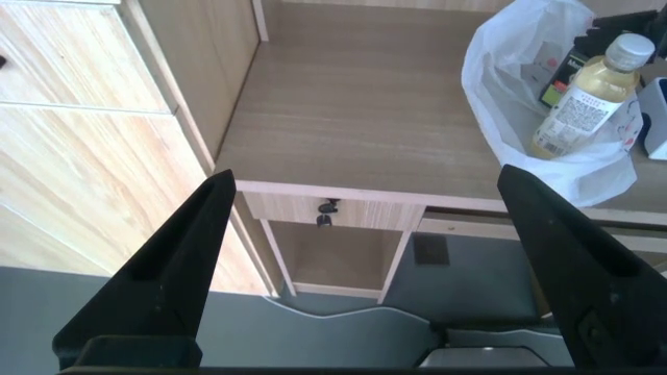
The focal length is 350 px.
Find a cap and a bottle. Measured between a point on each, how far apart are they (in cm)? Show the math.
Cap: at (631, 50), depth ~ 37.1 cm
Bottle: at (600, 89), depth ~ 40.3 cm
Difference across the image ~ 3.2 cm
Depth difference = 40.3 - 37.1 = 3.2 cm
Distance = sqrt(difference across the image**2 + depth difference**2) = sqrt(3.2**2 + 3.2**2) = 4.5 cm
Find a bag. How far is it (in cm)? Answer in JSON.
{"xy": [522, 43], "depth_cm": 58.3}
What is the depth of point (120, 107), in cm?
40.2
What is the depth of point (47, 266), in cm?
102.3
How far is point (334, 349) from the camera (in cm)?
101.0
